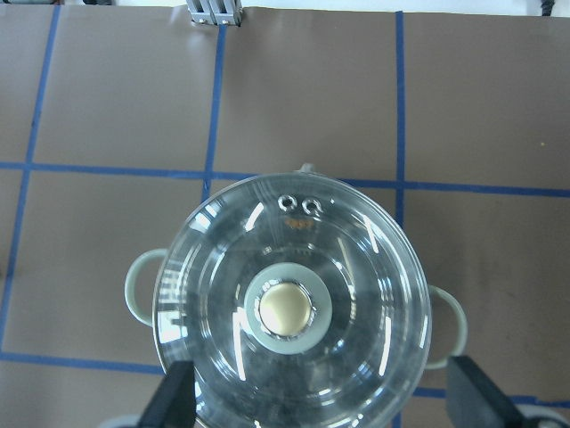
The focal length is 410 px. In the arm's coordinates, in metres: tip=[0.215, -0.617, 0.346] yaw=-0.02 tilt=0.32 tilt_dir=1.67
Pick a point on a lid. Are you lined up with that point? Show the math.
Lid: at (291, 294)
Spot straight below the gripper: (312, 336)
Gap right in the image ≈ -0.016 m
Gap up in the image ≈ 0.032 m
Image right, in the arm's axes = (cos(yaw), sin(yaw)) = (cos(-0.02), sin(-0.02)) = (1.000, -0.020)
Image up, in the arm's axes = (-sin(yaw), cos(yaw)) = (0.020, 1.000)
Move = gap right × image right + gap up × image up = -0.016 × (1.000, -0.020) + 0.032 × (0.020, 1.000) = (-0.015, 0.032) m
New position = tip + move = (0.215, -0.617) + (-0.015, 0.032) = (0.200, -0.585) m
Distance to move = √((-0.015)² + 0.032²) = 0.035 m
Lined up (within 0.02 m)? 0.035 ≥ 0.02, so no
